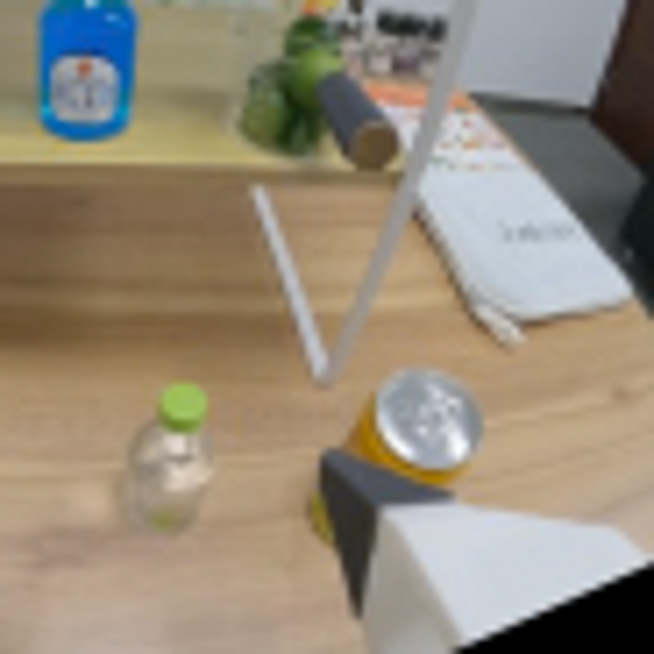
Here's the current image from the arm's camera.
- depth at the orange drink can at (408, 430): 25.8 cm
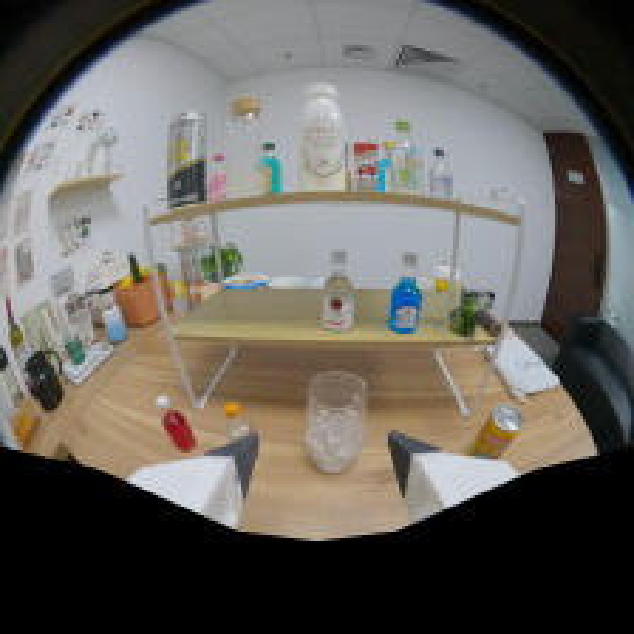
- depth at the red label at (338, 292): 28.8 cm
